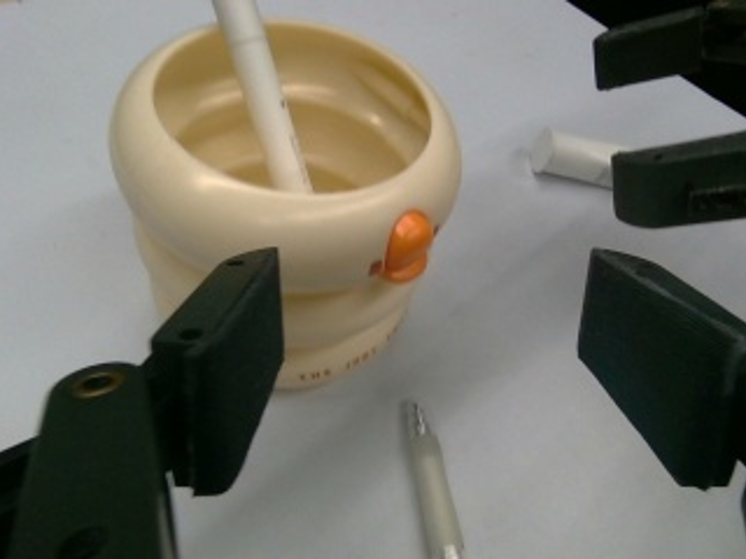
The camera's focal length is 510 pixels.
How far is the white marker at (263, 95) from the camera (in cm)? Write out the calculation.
True span ≈ 1.1 cm
Edge pixels: (245, 102), (280, 90)
Span in the image = √((280 - 245)² + (102 - 90)²) = 37 px
Distance = focal length · true span / span in the image = 510 · 1.1 / 37 = 15.2 cm
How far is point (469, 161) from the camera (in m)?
0.29
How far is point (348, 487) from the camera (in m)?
0.18
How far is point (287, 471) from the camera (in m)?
0.18
